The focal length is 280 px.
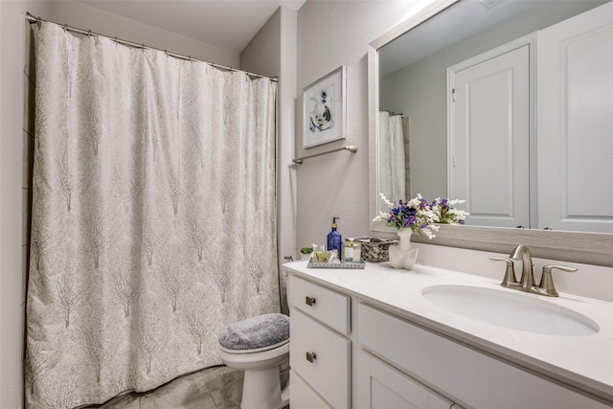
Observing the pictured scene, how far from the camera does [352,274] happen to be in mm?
1100

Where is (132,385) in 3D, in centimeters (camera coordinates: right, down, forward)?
(-103, 107, 164)

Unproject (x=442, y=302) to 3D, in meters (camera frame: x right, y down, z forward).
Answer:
(0.46, 0.33, 0.94)

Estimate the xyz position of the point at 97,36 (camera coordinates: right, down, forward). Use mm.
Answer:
(-1181, -946, 1562)

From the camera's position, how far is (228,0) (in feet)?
6.44

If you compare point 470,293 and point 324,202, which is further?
point 324,202

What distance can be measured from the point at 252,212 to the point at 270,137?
1.91 ft

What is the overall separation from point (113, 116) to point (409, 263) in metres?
1.79

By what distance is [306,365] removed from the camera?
45.0 inches

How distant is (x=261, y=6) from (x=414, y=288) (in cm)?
218

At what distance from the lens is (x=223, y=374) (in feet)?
5.93

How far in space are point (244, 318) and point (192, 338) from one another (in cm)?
35

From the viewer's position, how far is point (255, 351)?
1367mm

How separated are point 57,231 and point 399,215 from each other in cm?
172

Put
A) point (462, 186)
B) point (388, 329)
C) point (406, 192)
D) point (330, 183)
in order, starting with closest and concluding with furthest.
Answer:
point (388, 329)
point (462, 186)
point (406, 192)
point (330, 183)

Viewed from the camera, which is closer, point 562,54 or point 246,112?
point 562,54

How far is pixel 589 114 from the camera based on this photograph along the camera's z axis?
2.59ft

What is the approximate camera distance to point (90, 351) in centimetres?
153

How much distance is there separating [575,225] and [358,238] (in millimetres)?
838

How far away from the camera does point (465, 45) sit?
3.62 ft

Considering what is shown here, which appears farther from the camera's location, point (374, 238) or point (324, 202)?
point (324, 202)

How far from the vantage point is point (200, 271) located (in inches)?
72.0

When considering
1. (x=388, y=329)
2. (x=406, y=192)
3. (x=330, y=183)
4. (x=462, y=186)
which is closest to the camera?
(x=388, y=329)
